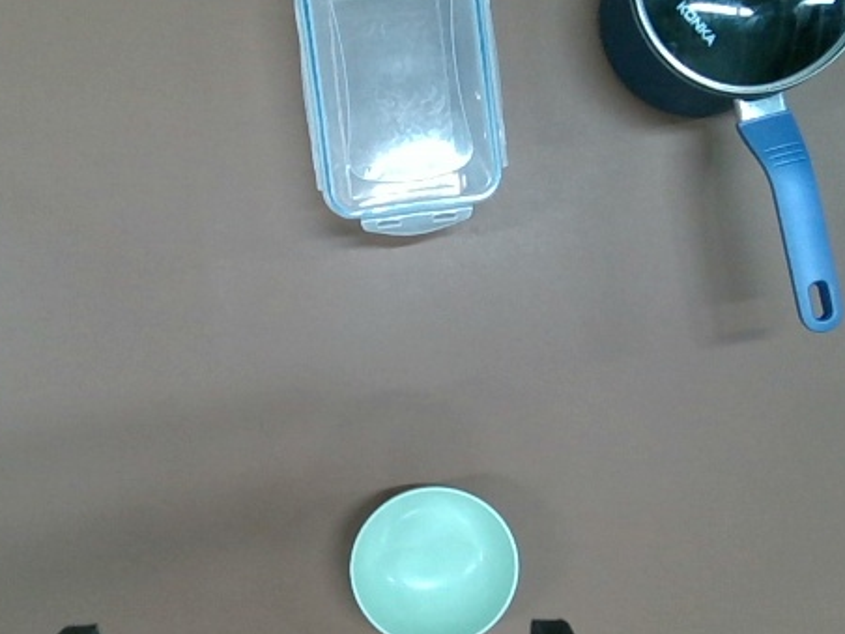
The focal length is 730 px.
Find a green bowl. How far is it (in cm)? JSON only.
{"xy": [434, 567], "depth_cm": 61.7}
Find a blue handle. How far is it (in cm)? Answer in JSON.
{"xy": [787, 186], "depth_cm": 50.9}
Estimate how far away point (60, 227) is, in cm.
59.2
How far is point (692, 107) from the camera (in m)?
0.556
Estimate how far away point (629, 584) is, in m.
0.624
